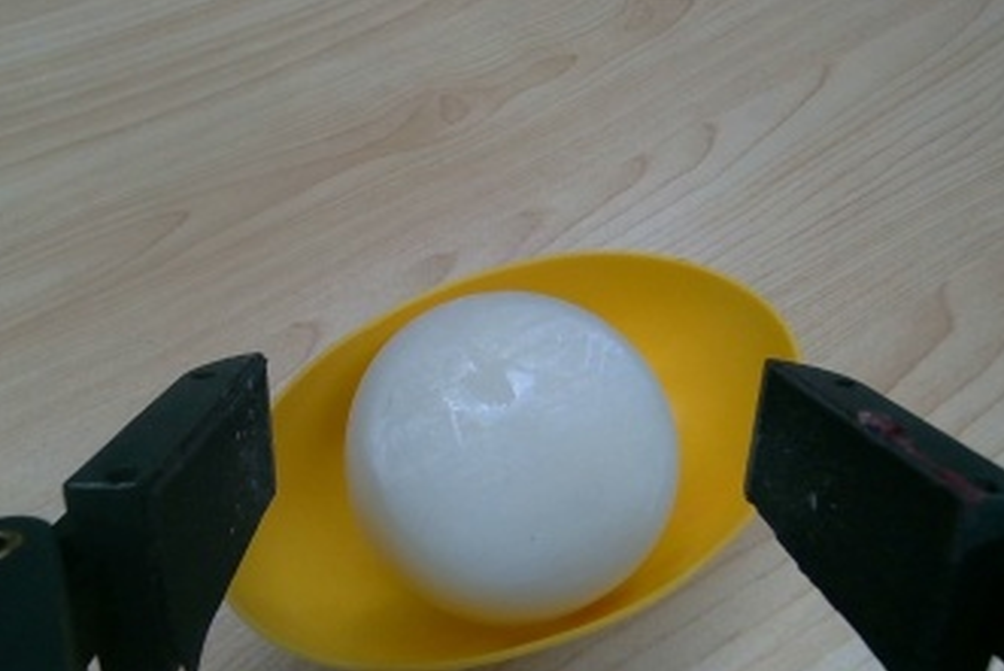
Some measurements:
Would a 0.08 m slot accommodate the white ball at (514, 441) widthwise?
yes
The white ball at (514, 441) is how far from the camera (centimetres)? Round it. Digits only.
12
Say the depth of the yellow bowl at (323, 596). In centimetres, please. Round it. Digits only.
13
